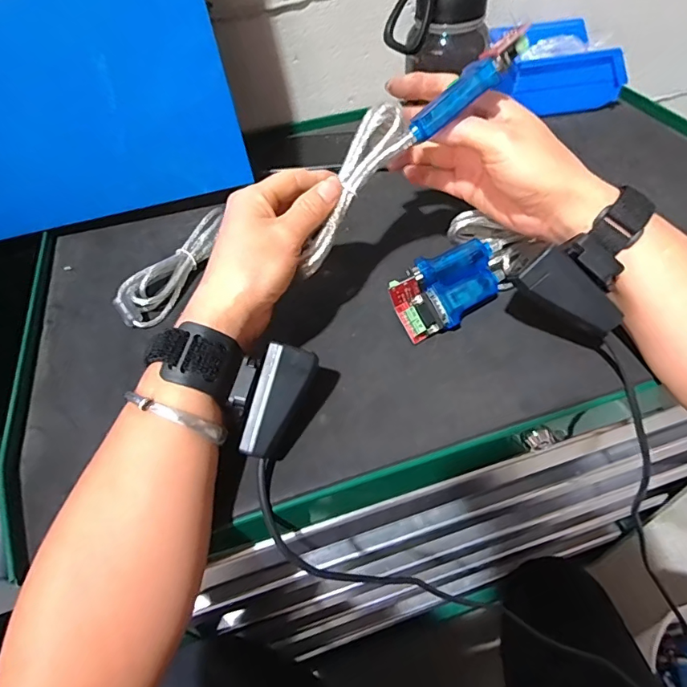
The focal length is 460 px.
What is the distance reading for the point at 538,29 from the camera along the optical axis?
570 millimetres

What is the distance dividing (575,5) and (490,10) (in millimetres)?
134

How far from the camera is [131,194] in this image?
48.3 cm

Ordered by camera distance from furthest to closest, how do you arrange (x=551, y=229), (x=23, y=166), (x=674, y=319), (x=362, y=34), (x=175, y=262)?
(x=362, y=34) > (x=23, y=166) > (x=175, y=262) > (x=551, y=229) > (x=674, y=319)

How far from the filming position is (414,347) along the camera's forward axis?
351mm

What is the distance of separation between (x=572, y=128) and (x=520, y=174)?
368 mm

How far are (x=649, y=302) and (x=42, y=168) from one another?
21.09 inches

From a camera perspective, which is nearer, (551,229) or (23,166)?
(551,229)

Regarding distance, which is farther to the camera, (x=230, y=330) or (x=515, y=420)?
(x=515, y=420)

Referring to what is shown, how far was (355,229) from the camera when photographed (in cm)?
45.8

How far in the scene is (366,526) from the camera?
1.080ft

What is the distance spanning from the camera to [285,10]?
19.88 inches

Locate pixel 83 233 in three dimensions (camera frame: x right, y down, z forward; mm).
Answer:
(-266, -112, 474)

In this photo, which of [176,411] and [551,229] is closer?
[176,411]

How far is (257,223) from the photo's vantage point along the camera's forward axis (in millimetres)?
285

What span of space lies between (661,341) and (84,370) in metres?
0.411

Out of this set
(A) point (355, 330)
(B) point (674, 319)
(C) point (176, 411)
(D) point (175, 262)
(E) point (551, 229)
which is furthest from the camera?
(D) point (175, 262)

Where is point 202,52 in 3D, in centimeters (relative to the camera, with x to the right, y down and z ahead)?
(-12.3, -25.4, 40.5)

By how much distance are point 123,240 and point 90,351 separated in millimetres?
146

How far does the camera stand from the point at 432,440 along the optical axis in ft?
0.999

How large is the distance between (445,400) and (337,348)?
3.59 inches

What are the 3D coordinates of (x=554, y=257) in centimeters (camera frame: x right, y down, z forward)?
(13.1, -5.3, 28.8)

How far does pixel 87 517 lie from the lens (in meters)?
0.220
